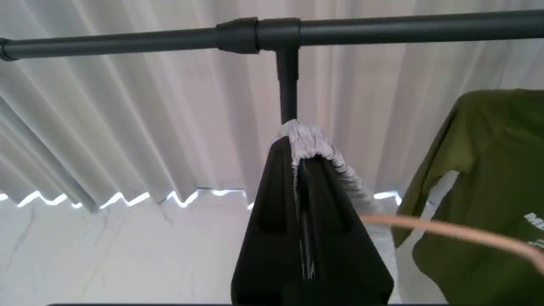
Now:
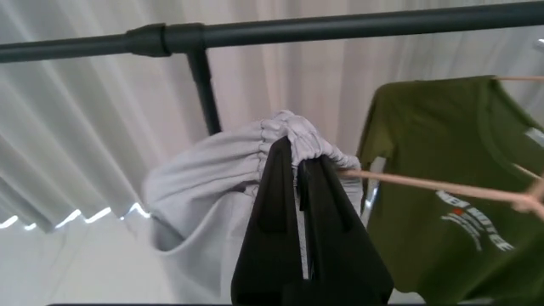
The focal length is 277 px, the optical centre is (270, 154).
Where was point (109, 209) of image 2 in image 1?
[147, 194]
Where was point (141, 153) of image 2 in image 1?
[183, 144]
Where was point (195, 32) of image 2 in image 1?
[293, 28]
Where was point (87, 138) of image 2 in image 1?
[135, 126]
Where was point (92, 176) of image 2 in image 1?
[136, 163]
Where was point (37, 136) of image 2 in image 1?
[90, 121]
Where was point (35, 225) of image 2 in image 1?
[81, 205]
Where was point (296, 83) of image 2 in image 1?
[348, 83]
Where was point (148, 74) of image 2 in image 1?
[198, 66]
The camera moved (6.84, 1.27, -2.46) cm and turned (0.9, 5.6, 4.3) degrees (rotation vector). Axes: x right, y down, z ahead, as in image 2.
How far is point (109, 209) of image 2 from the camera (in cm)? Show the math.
Same point in image 1: (147, 194)
Lens distortion: small
Without the rotation = (147, 194) rotated by (-0.9, -5.6, -4.3) degrees = (116, 211)
Shift in x = 116 - 109 = 7 px, too small to triangulate
Depth by eye ≈ 154.3 cm
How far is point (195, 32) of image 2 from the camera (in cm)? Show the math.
Same point in image 1: (293, 28)
Lens distortion: small
Without the rotation = (293, 28) rotated by (-0.9, -5.6, -4.3) degrees = (257, 33)
Shift in x = 257 - 195 = 62 px
Pixels from centre = 257 - 270 = -13 px
Depth = (focal length * move right - pixels from centre * move ahead) / shift = (277 * 6.84 - (-13) * (-2.46)) / 62 = (1894.68 - 31.98) / 62 = 1862.7 / 62 = 30.0 cm
